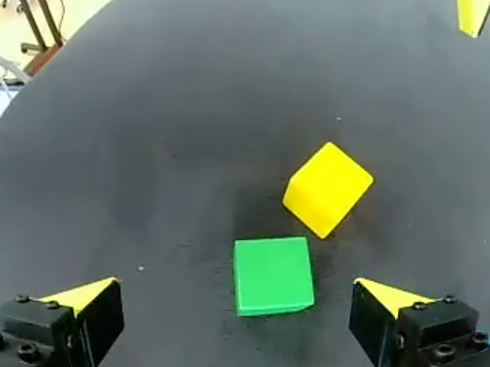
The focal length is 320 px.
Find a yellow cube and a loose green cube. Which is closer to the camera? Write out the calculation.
Yellow cube: at (327, 189), depth: about 14.0 cm
Loose green cube: at (275, 275), depth: about 12.0 cm
Depths: 12.0 < 14.0
Closer to the camera: loose green cube
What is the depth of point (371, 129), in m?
0.20
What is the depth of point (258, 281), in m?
0.12
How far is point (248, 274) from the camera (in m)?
0.12
